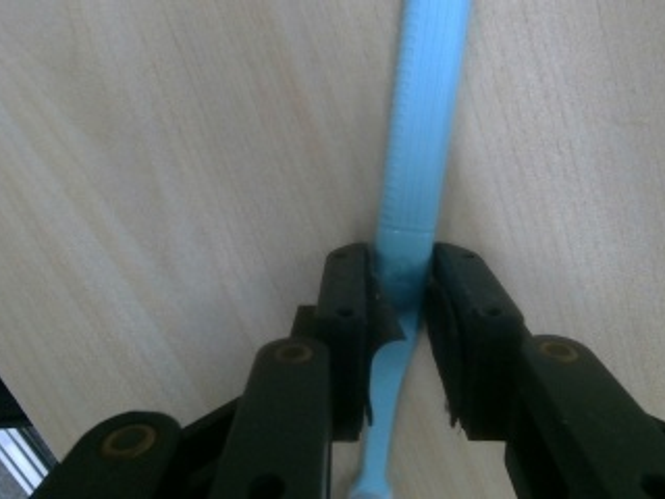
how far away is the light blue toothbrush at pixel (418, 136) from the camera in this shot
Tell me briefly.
8.3cm.
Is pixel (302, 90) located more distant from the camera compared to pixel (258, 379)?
yes
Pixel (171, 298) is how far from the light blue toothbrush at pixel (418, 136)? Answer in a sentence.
The distance is about 7.6cm.
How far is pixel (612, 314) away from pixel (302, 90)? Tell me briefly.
Straight line: 9.2cm.
